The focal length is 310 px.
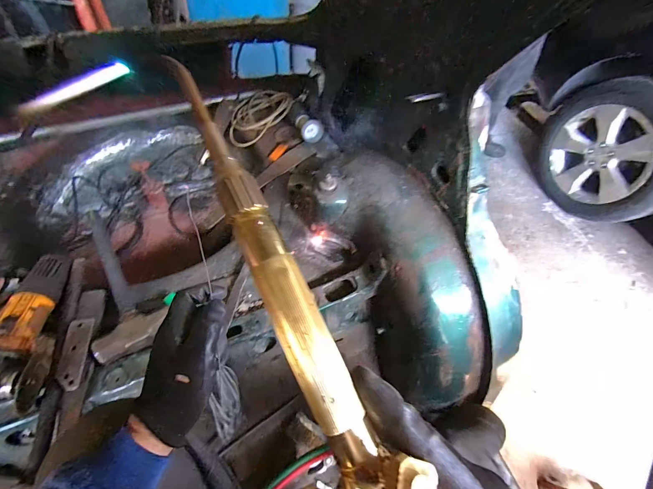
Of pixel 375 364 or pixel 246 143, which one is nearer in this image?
pixel 375 364

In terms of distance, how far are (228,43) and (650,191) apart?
1.998 metres

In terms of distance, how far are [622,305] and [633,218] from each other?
0.510 m

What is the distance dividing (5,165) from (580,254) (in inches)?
95.90

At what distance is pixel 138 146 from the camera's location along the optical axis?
1018 mm

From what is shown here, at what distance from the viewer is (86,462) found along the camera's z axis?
0.876 ft

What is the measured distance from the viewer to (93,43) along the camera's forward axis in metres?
0.757

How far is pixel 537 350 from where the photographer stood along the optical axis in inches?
52.55

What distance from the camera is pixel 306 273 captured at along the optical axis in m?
0.690

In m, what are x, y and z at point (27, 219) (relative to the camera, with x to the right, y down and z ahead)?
(-0.782, -0.065, 0.810)

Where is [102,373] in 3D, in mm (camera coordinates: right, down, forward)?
(-382, 221, 529)

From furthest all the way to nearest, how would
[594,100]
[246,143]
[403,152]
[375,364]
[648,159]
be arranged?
1. [594,100]
2. [648,159]
3. [246,143]
4. [375,364]
5. [403,152]

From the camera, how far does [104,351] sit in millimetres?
533

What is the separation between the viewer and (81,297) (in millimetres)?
592

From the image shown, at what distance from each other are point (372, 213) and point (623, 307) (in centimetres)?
163.6

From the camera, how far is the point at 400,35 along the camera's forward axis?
1.836 ft

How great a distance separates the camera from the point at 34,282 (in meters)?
0.580

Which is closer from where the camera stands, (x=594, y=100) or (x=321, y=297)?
(x=321, y=297)

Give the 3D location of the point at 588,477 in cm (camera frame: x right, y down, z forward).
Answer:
(91.4, 81.3, 108.3)

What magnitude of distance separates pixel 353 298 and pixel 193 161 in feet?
2.410

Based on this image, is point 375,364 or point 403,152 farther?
point 375,364

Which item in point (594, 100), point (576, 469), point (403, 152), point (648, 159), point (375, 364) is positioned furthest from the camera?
point (594, 100)

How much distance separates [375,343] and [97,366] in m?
0.549
